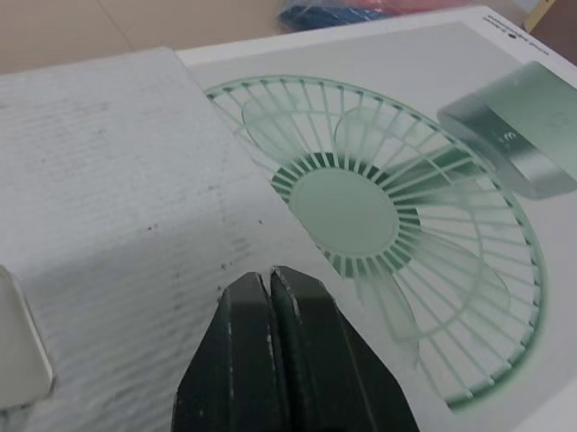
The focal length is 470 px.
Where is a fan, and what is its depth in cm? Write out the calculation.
Location: (408, 213)
Endpoints: (298, 77), (525, 357)
Size in the image = sqrt((525 - 298)^2 + (357 - 77)^2) = 360 px
Actual size ≈ 10.4 cm
Depth = focal length * actual size / size in the image = 470 * 10.4 / 360 = 13.6 cm
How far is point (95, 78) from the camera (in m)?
0.137
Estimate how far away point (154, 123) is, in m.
0.130
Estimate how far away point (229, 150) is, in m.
0.128
